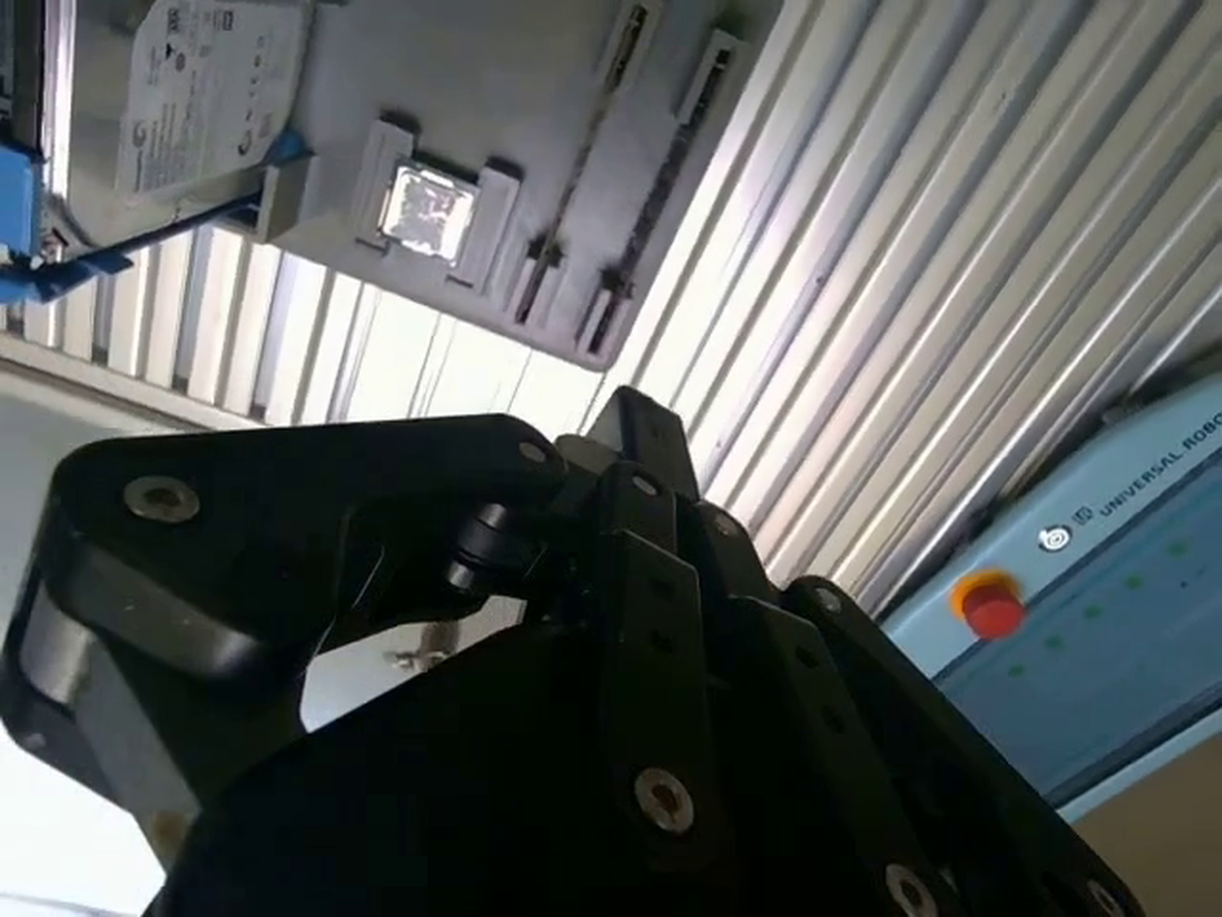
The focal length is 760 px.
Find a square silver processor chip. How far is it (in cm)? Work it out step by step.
Pixel: (426, 218)
Endpoints: (388, 199), (466, 225)
Apparent size = √((466 - 388)² + (225 - 199)²) = 82 px
Real size ≈ 3.5 cm
Depth = focal length × real size / apparent size = 760 × 3.5 / 82 = 32.4 cm
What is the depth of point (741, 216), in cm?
34.4
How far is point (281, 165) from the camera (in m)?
0.300
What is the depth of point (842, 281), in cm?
35.9
